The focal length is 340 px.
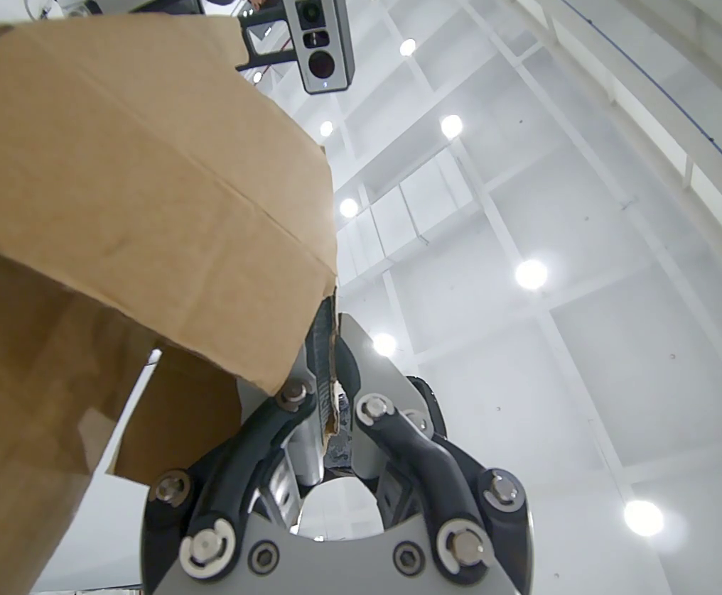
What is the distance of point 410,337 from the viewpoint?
5.751 metres

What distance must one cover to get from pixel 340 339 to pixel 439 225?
19.587 ft

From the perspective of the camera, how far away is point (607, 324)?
4480mm

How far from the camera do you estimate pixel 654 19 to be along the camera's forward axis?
430.8cm

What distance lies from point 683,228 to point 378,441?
580.7 cm

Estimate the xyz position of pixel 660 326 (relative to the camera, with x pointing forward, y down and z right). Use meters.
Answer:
(4.196, 0.344, 3.660)

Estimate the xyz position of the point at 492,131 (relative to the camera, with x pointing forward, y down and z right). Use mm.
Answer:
(5581, -2601, 2065)

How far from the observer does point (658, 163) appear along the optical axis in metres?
4.430

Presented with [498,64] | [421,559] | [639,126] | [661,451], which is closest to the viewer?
[421,559]

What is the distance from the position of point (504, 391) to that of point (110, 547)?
17.114 feet

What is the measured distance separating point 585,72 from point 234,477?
6.581m

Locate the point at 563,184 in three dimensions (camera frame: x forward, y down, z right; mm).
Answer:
(4964, -1574, 2835)

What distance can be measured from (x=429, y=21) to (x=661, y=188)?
473.9cm

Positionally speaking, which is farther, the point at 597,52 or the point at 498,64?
the point at 498,64

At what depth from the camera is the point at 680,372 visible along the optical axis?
157.23 inches

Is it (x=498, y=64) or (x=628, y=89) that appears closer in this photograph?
(x=628, y=89)

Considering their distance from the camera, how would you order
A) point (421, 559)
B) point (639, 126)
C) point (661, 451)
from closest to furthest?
point (421, 559) < point (661, 451) < point (639, 126)

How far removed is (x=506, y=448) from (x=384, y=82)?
6528 mm

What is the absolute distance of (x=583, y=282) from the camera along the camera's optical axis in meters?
4.661

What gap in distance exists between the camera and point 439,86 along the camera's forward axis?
19.612 ft

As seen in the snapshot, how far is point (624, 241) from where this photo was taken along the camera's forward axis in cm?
451.8

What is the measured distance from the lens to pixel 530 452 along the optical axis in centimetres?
454.0
